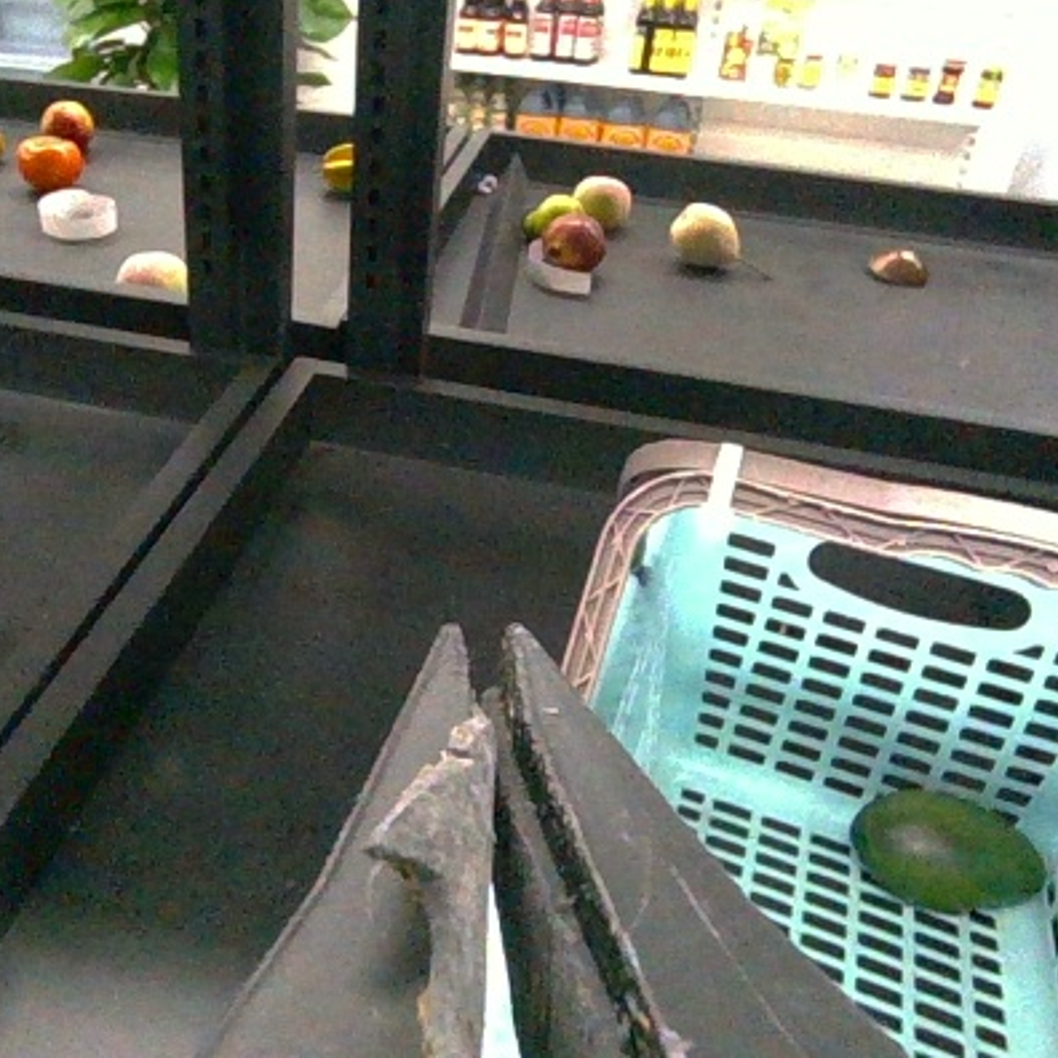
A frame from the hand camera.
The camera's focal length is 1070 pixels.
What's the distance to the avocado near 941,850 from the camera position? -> The avocado near 941,850 sits about 55.3 centimeters away.
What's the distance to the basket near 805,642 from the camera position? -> The basket near 805,642 sits about 57.5 centimeters away.
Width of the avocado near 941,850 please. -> Maybe 5.7 centimeters.
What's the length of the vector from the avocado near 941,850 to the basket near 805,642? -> Somewhere around 12.5 centimeters.
